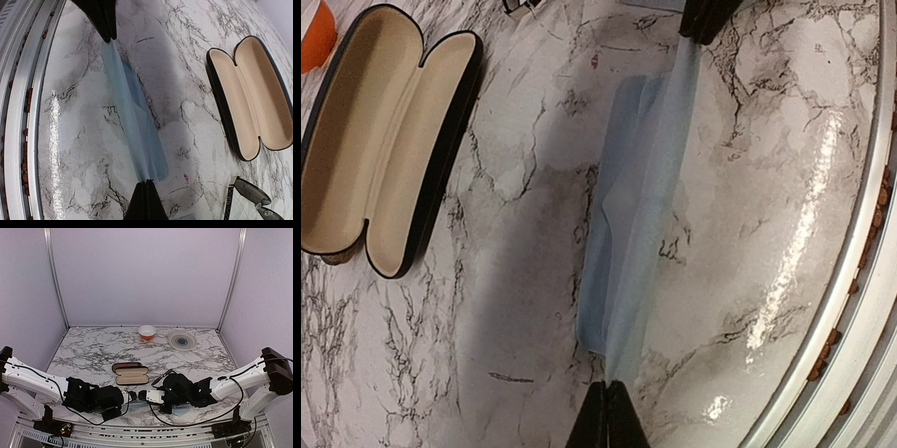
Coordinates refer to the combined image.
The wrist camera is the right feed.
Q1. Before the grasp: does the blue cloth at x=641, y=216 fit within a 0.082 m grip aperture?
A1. Yes.

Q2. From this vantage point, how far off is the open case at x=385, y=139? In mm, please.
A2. 169 mm.

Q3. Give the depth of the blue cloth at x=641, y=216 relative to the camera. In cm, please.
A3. 13.4 cm.

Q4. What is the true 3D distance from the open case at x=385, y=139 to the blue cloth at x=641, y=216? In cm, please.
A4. 17.4 cm.

